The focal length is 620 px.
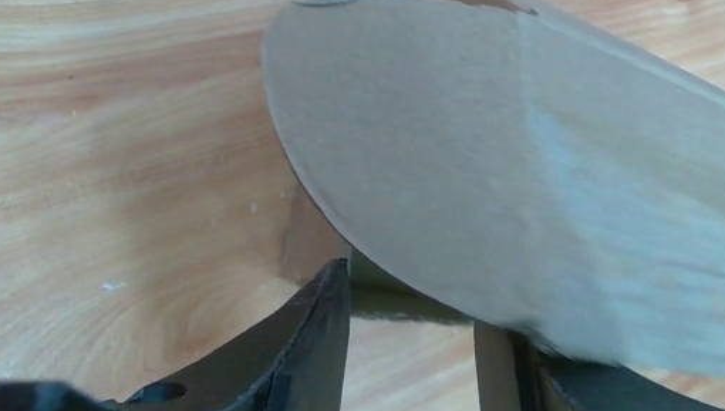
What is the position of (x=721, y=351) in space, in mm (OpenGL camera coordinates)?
(57, -23, -93)

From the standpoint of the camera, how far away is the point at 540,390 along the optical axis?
78 millimetres

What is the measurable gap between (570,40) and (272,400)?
0.08m

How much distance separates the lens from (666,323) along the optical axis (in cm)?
9.1

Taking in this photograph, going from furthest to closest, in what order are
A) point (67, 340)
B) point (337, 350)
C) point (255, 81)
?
point (255, 81)
point (67, 340)
point (337, 350)

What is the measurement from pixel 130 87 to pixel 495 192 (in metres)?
0.16

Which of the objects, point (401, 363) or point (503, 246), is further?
point (401, 363)

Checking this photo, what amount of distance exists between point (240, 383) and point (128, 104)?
160 millimetres

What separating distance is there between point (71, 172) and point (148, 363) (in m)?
0.07

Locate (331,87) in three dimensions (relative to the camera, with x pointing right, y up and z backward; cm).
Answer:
(-0.5, 1.9, -9.8)

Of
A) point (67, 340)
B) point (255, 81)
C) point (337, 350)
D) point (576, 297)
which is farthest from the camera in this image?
point (255, 81)

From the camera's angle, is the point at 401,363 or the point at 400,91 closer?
the point at 400,91

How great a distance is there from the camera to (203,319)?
0.22 meters

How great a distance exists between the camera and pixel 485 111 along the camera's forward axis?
9.6 centimetres

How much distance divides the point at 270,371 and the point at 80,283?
143 mm

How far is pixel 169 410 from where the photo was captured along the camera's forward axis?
2.61 inches

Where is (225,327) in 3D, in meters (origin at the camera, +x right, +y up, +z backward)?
(-0.047, -0.042, -0.218)

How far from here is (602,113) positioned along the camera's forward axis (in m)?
0.10

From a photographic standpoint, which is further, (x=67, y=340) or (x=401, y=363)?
(x=401, y=363)

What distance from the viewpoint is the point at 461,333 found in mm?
251

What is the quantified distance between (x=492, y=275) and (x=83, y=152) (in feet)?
0.54

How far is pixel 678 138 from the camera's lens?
4.14 inches

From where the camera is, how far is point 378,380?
236 millimetres
